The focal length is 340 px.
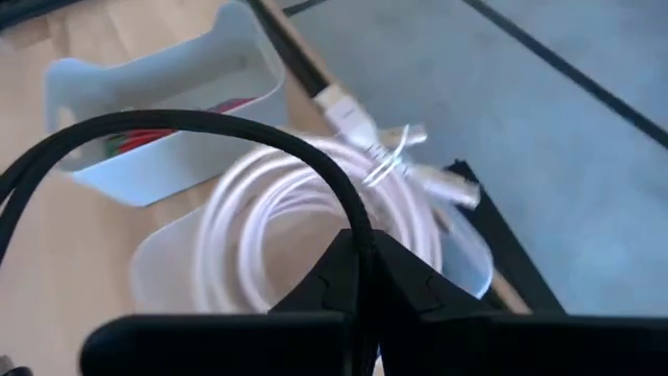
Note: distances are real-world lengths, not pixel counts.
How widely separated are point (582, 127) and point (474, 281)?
1496 millimetres

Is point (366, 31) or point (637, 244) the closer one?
point (637, 244)

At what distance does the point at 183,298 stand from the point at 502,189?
125.3 cm

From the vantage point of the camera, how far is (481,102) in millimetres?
1442

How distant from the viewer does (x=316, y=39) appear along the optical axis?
1.71 meters

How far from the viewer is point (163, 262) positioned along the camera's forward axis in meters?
0.23

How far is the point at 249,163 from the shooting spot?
19.9 centimetres

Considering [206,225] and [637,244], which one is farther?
[637,244]

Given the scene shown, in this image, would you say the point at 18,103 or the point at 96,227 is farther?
the point at 18,103

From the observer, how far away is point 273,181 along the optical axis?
0.21 metres

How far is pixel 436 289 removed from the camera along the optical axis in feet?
0.22

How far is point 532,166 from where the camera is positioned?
1280 mm

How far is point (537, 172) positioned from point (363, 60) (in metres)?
0.90

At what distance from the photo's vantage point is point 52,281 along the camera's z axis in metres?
0.30

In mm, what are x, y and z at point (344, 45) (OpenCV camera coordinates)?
(61, -693, 1668)

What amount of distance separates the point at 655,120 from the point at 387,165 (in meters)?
1.71

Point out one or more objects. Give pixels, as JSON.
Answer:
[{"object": "cream-white cables", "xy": [282, 225]}, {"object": "black cable", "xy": [188, 121]}]

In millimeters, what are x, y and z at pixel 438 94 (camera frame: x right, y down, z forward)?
(466, -401, 1482)
